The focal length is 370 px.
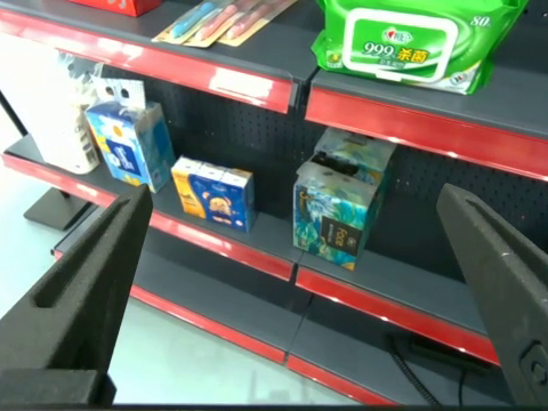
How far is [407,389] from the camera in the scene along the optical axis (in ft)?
2.986

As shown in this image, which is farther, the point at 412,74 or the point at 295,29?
the point at 295,29

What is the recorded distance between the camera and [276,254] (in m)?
0.749

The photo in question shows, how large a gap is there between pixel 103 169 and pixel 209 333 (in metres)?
0.584

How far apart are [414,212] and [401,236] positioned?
0.075m

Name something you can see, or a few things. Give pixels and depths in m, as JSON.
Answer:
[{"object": "green wipes pack", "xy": [419, 47], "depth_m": 0.402}]

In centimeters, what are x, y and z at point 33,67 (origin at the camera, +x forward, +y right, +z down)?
(72.6, -47.2, -27.0)

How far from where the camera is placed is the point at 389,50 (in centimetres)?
41.5

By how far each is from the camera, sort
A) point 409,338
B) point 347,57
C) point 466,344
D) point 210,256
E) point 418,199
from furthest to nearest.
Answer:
point 210,256 → point 409,338 → point 418,199 → point 466,344 → point 347,57

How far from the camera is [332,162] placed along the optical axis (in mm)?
649

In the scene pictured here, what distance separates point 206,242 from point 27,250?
3.200ft

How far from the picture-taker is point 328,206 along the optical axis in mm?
626

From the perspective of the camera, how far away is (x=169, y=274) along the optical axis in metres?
1.106

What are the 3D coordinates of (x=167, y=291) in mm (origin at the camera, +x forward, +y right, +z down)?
(1071, -310, 250)

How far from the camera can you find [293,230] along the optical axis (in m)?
0.717

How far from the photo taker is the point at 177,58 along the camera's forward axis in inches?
19.84

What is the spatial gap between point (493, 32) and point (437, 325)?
1.589ft

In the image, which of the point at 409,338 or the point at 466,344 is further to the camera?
the point at 409,338
